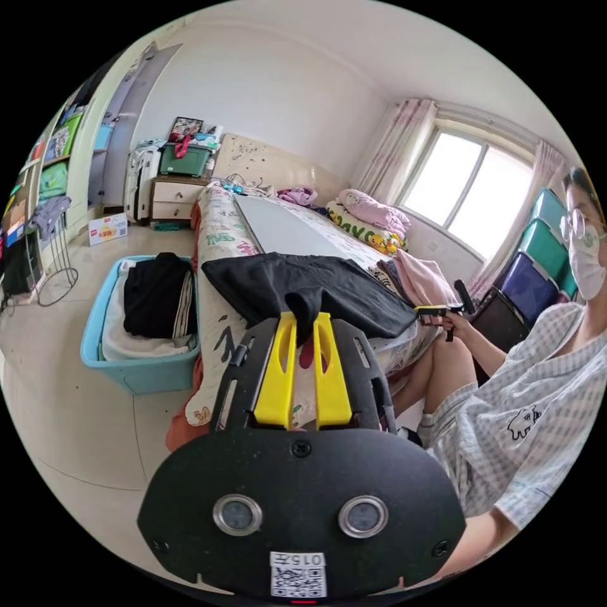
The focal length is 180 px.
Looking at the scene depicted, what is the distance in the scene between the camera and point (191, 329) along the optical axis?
1.737ft

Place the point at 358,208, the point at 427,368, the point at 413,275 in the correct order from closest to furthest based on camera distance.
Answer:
the point at 427,368 < the point at 413,275 < the point at 358,208

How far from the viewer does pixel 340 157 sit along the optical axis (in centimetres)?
223.4

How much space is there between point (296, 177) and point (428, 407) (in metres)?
2.891

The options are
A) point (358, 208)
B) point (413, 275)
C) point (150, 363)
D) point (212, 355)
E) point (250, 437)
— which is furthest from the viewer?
point (358, 208)

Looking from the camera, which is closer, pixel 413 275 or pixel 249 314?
pixel 249 314

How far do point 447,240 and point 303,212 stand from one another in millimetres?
1711

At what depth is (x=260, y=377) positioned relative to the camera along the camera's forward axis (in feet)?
0.247

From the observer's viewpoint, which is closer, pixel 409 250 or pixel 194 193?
pixel 194 193

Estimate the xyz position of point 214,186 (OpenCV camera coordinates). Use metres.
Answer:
(-0.918, -1.229, 1.388)

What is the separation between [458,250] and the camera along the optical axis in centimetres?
150.3

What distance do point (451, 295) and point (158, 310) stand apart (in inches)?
49.25

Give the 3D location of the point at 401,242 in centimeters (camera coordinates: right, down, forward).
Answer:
(109.8, -77.4, 179.7)

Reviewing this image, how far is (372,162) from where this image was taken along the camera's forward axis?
209.6 centimetres

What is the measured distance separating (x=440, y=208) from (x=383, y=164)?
1.050 meters

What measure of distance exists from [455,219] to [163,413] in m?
3.091

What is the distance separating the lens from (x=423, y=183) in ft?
6.105

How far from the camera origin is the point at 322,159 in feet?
7.123

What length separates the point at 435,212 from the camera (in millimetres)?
1821

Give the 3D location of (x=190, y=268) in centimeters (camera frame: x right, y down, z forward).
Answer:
(-53.7, -19.0, 70.6)

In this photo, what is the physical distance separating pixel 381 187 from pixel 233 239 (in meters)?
2.548

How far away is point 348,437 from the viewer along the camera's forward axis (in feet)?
0.157
